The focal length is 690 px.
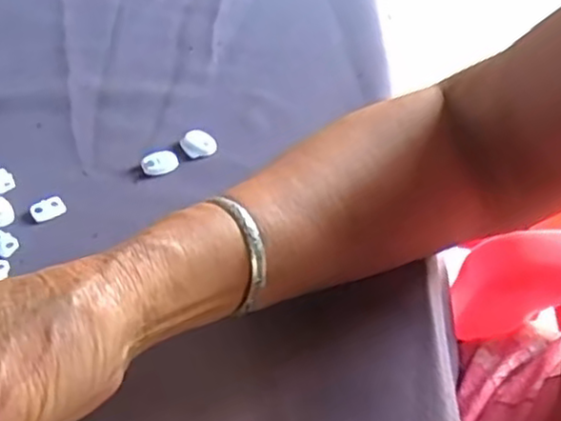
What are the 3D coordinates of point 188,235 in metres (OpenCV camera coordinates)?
(-0.039, 0.010, 0.279)

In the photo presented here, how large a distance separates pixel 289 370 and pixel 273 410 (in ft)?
0.067

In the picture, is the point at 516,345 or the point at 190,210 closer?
the point at 190,210

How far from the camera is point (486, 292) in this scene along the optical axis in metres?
0.449

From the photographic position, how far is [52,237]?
1.210 ft

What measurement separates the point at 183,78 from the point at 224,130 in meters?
0.066

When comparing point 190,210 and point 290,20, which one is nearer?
point 190,210

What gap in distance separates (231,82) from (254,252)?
8.93 inches

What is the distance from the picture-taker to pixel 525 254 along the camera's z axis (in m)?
0.437

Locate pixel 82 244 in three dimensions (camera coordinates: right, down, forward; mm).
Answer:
(-111, 19, 372)

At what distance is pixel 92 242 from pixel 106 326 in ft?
0.478

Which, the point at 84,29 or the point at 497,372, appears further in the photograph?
the point at 84,29

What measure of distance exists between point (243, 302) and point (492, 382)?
7.12 inches

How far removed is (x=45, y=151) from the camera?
0.416m

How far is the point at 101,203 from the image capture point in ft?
1.290

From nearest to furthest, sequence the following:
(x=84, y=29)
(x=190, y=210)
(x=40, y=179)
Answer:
(x=190, y=210), (x=40, y=179), (x=84, y=29)

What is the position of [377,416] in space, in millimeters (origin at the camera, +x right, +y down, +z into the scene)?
(41, 90, 309)

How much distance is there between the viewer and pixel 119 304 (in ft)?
0.804

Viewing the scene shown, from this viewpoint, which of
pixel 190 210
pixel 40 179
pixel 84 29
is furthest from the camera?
pixel 84 29

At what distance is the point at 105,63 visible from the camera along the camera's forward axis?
49.2cm

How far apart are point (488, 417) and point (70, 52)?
0.366 m

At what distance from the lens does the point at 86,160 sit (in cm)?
41.5

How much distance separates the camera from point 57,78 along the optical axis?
1.531 ft
